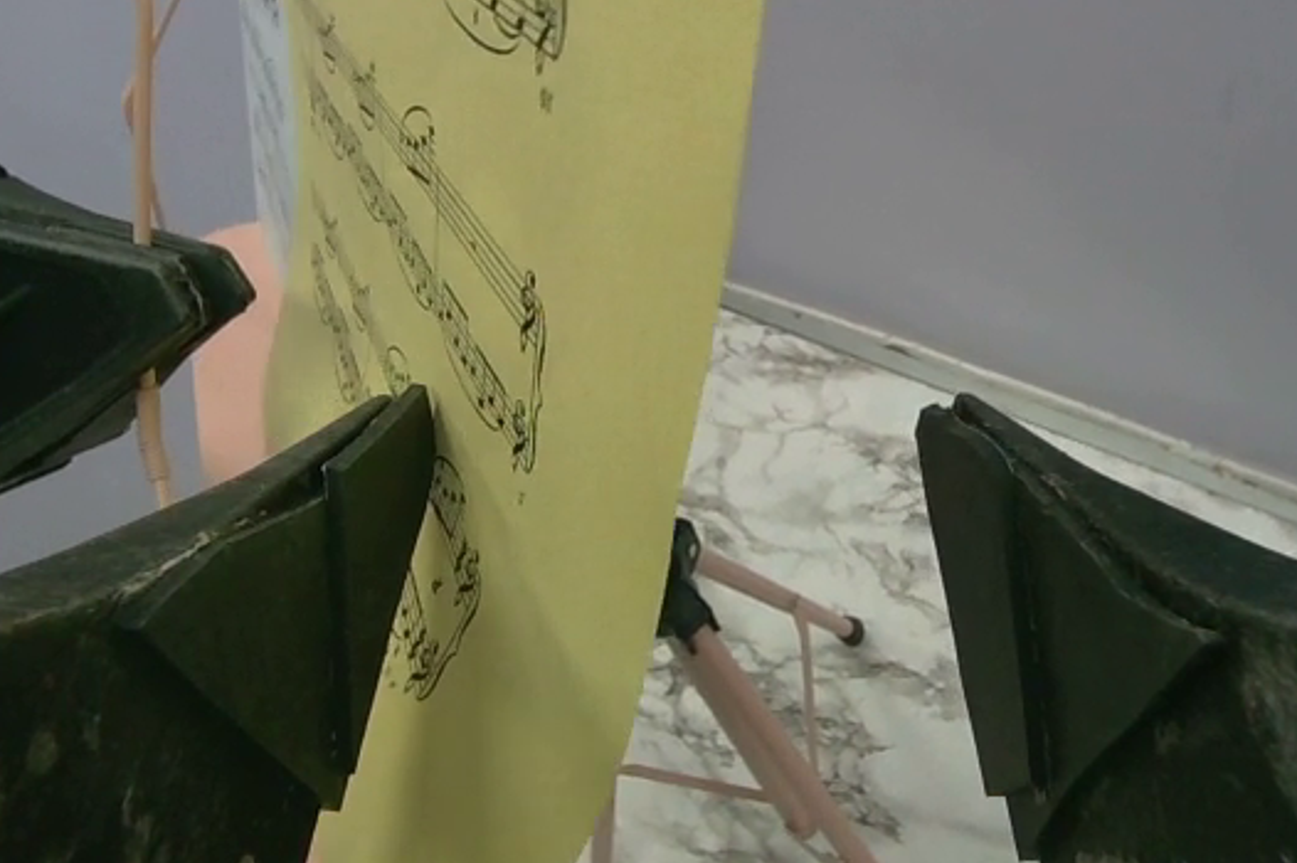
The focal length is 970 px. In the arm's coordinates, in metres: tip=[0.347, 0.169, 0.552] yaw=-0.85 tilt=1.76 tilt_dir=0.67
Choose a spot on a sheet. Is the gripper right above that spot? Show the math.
Sheet: at (541, 62)
Where the gripper would land: (682, 417)
Offset right in the picture ≈ 0.004 m
Offset up in the picture ≈ -0.008 m (measured in the arm's xy plane; from this camera angle, the point appears above the landing spot)
Picture right, in the arm's axes = (cos(yaw), sin(yaw)) = (cos(-0.85), sin(-0.85)) = (0.660, -0.751)
Picture up, in the arm's axes = (-sin(yaw), cos(yaw)) = (0.751, 0.660)
Move = offset right * picture right + offset up * picture up = 0.004 * (0.660, -0.751) + (-0.008) * (0.751, 0.660) = (-0.003, -0.008) m
Target = tip + move = (0.347, 0.169) + (-0.003, -0.008) = (0.344, 0.161) m
Length of the move = sqrt((-0.003)^2 + (-0.008)^2) = 0.009 m
Lined up (within 0.02 m)? 0.009 < 0.02, so yes
